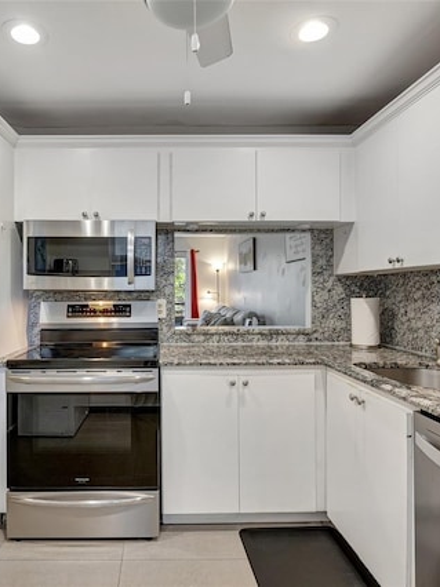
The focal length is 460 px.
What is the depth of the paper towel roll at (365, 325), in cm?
286.1
